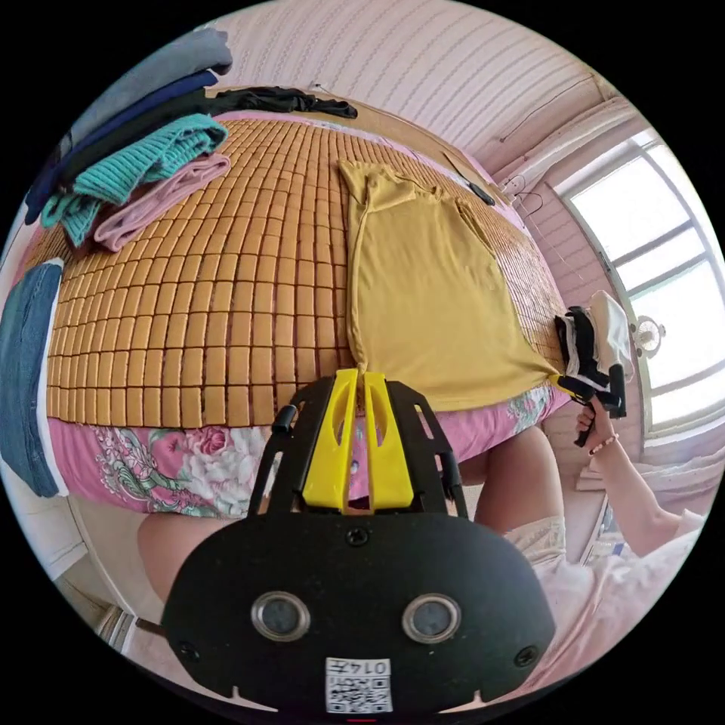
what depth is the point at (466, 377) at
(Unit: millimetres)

327 millimetres.

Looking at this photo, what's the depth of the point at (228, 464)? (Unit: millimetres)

Close to 172 millimetres.

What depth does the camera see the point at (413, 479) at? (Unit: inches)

Estimated at 2.6 inches.

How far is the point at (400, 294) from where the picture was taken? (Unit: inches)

It's about 12.2 inches away.

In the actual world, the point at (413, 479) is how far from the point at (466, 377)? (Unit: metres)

The distance is about 0.300 metres.

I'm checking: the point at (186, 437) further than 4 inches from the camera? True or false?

True.

